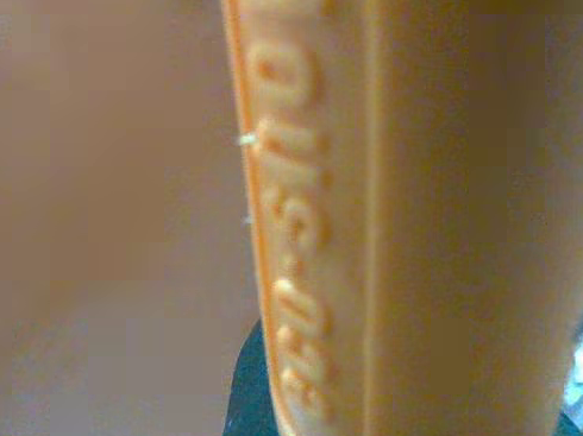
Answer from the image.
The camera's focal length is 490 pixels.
Determine whether the spot at [516, 362] is located at a distance greater than 4 inches from the camera. Yes or no?
no

What distance is the spot at [440, 250] from the camera at, in inches?
2.0 inches

What is the distance between the orange broom handle at [412, 200] and the spot at [516, 362], measured point to point, in inches?
1.0 inches

